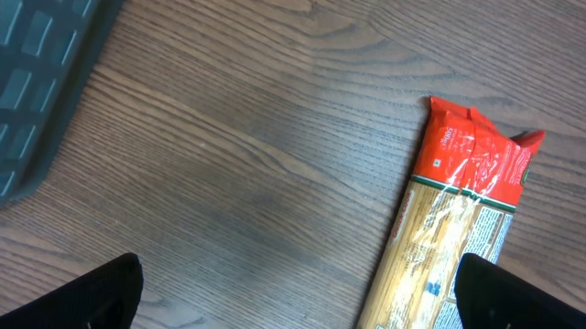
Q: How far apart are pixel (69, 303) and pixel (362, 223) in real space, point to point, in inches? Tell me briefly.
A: The distance is about 8.7 inches.
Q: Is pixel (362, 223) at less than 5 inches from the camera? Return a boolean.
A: False
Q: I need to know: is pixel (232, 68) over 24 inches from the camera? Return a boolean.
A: False
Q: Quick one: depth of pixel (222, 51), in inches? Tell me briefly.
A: Its depth is about 9.9 inches.
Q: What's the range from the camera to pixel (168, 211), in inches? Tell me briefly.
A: Roughly 10.1 inches.
